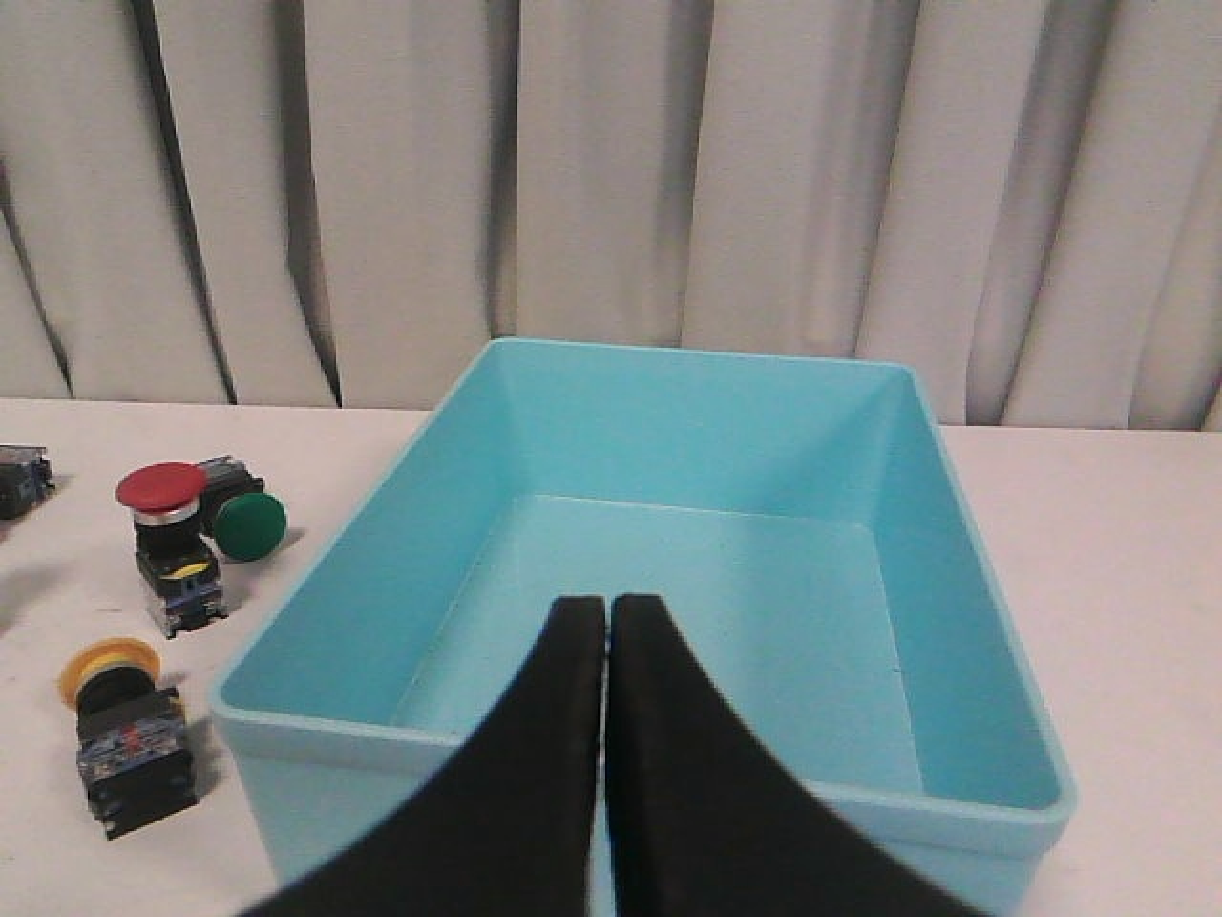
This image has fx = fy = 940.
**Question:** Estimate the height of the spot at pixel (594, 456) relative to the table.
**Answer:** Its height is 3.6 centimeters.

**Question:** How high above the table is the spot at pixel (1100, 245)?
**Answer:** Its height is 14.3 centimeters.

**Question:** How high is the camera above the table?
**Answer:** It's 29.0 centimeters up.

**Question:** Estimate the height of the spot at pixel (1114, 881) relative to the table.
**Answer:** It's 0.0 centimeters up.

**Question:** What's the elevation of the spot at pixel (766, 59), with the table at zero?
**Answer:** Its height is 24.8 centimeters.

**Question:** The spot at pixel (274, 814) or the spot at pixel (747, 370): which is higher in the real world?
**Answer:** The spot at pixel (747, 370) is higher.

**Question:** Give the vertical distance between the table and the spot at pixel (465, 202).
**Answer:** It's 15.8 centimeters up.

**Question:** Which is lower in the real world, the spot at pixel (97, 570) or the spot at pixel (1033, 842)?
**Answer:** The spot at pixel (97, 570) is lower.

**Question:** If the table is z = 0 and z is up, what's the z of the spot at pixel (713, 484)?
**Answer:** It's 2.5 centimeters up.

